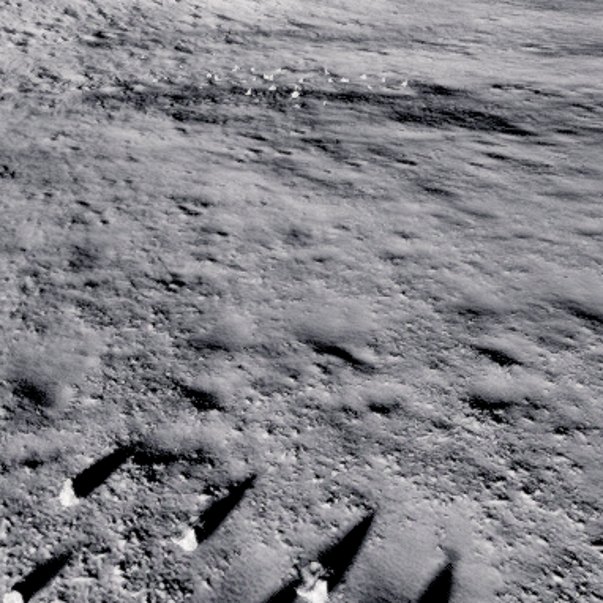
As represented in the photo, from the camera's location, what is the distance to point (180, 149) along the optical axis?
16115mm

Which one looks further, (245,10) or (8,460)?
(245,10)

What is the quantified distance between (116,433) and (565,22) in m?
43.5

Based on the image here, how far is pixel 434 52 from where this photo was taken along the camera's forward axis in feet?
97.8

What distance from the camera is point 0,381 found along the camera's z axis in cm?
706

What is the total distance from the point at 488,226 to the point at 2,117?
18.6m

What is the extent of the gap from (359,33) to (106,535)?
122 ft

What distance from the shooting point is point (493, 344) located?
285 inches

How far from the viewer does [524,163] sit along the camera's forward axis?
45.5 feet

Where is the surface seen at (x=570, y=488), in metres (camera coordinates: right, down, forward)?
(2.85, 1.99, 5.07)

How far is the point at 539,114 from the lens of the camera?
18.1 m

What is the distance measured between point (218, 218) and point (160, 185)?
9.33ft

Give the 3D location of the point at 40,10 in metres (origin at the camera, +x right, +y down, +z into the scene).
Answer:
(-18.38, -20.31, 38.49)

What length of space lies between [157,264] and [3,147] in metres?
10.3

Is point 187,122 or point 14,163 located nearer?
point 14,163

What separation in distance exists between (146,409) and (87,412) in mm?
740

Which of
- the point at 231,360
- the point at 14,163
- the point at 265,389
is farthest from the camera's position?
the point at 14,163

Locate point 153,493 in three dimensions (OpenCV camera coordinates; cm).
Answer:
(-159, 209, 534)

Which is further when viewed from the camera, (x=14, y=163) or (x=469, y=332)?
(x=14, y=163)

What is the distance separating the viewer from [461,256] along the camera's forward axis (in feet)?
31.4

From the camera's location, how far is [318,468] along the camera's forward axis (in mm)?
5499

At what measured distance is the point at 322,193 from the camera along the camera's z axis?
12.6m

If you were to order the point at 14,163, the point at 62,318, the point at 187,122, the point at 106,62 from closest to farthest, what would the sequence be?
the point at 62,318
the point at 14,163
the point at 187,122
the point at 106,62
